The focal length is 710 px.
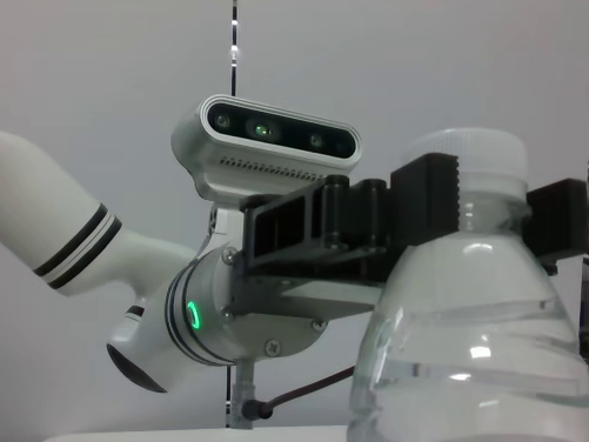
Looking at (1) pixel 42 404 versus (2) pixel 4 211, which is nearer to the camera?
(2) pixel 4 211

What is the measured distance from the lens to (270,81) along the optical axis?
775 mm

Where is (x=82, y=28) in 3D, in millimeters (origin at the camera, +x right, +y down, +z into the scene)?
(-218, -198, 738)

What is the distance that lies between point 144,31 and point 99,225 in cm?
37.1

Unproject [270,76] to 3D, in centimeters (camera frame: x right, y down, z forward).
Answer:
(-2.6, -15.6, 77.5)

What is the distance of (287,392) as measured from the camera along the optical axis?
80.9cm

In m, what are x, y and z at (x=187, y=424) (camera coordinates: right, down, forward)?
(-0.119, 0.227, 0.790)

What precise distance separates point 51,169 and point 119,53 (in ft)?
1.131

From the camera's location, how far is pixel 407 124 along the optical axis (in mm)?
798

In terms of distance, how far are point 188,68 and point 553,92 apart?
0.406 metres

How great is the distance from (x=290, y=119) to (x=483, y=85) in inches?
19.57

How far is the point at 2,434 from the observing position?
0.740 meters

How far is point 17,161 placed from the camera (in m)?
0.418

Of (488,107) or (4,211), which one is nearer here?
(4,211)

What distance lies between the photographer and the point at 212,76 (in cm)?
76.5

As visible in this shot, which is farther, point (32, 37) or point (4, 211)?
point (32, 37)

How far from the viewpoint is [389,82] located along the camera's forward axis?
792mm

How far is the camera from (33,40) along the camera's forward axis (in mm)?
731

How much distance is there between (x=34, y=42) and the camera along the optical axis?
73.1cm

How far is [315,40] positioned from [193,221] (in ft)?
0.779

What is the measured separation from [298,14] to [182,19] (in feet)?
0.404
